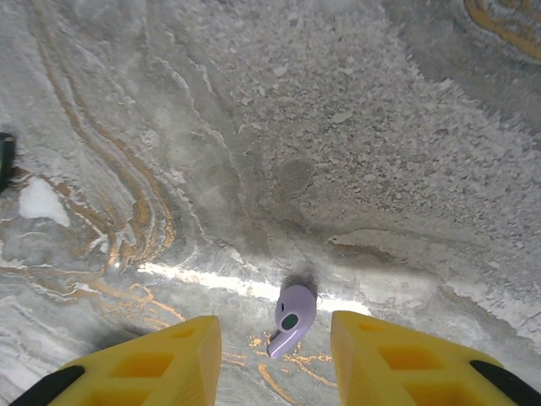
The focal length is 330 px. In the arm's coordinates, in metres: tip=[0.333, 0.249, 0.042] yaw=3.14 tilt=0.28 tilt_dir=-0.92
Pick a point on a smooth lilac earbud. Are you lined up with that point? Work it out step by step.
Smooth lilac earbud: at (296, 308)
Going straight down, the gripper lands at: (283, 302)
Offset right in the image: about 0.005 m
Offset up in the image: about -0.001 m
Image right, in the arm's axes = (cos(yaw), sin(yaw)) = (cos(3.14), sin(3.14)) = (-1.000, 0.002)
Image up, in the arm's axes = (-sin(yaw), cos(yaw)) = (-0.002, -1.000)
Move = offset right * image right + offset up * image up = 0.005 * (-1.000, 0.002) + (-0.001) * (-0.002, -1.000) = (-0.005, 0.001) m
Goal = tip + move = (0.333, 0.249) + (-0.005, 0.001) = (0.328, 0.250) m
Length of the move = sqrt((-0.005)^2 + 0.001^2) = 0.005 m
Lined up (within 0.02 m)? 0.005 < 0.02, so yes
